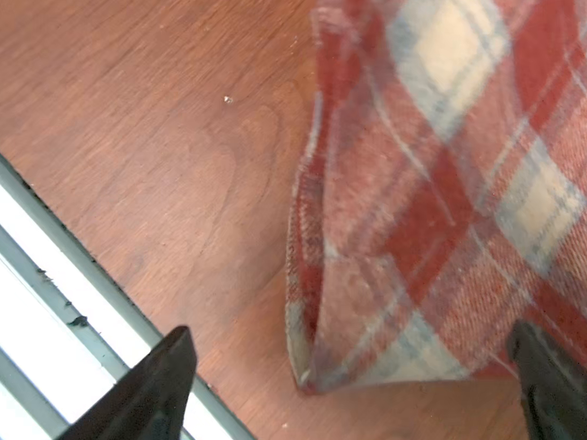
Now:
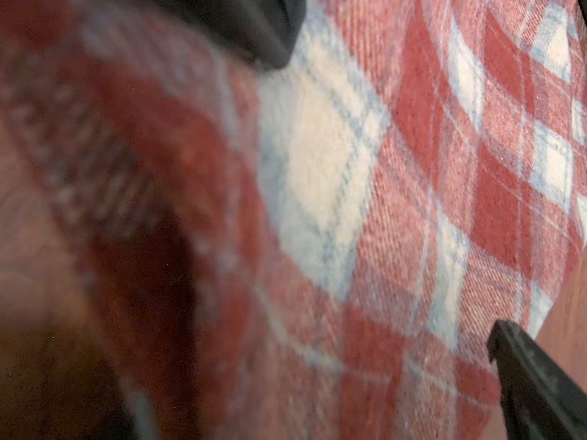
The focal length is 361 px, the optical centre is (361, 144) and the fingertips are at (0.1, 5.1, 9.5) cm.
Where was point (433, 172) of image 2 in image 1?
[535, 113]
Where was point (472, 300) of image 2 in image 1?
[579, 249]
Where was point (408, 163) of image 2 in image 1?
[510, 87]
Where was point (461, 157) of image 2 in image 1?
out of view
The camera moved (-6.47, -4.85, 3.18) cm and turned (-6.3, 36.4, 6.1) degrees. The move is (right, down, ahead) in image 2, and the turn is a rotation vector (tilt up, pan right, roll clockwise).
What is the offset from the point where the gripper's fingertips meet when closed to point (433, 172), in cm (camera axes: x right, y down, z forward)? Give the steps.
Match in image 1: (535, 113)
Lens distortion: small
Corrected for the turn = (535, 113) rotated by (6.3, -36.4, -6.1) degrees = (288, 70)
Disparity in x = 288 − 433 = -145 px
Pixels from centre = 288 − 361 = -73 px
Depth = (focal length × move right − pixels from centre × move ahead) ÷ disparity = (361 × (-6.47) − (-73) × 3.18) ÷ (-145) = (-2335.67 − (-232.14)) ÷ (-145) = -2103.53 ÷ (-145) = 14.5 cm
Right of the camera = (x − centre x) × depth ÷ focal length = (433 − 361) × 14.5 ÷ 361 = 2.9 cm
Down from the camera = (y − centre y) × depth ÷ focal length = (172 − 144) × 14.5 ÷ 361 = 1.1 cm
Offset = (right, down, depth) − fingertips = (2.9, 1.1, 14.5) − (0.1, 5.1, 9.5) = (2.8, -4.0, 5.0) cm
Is that point where the fingertips would close? no
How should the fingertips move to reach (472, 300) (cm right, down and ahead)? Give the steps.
Match in image 1: (579, 249)
Lens distortion: small
Corrected for the turn = (579, 249) rotated by (6.3, -36.4, -6.1) degrees = (332, 186)
Disparity in x = 332 − 472 = -140 px
Pixels from centre = 332 − 361 = -29 px
Depth = (focal length × move right − pixels from centre × move ahead) ÷ disparity = (361 × (-6.47) − (-29) × 3.18) ÷ (-140) = (-2335.67 − (-92.22)) ÷ (-140) = -2243.45 ÷ (-140) = 16.0 cm
Right of the camera ≈ 5.0 cm
Down from the camera ≈ 6.5 cm
Offset = (right, down, depth) − fingertips = (5.0, 6.5, 16.0) − (0.1, 5.1, 9.5) = (4.9, 1.4, 6.5) cm
Is that point where the fingertips would close? no
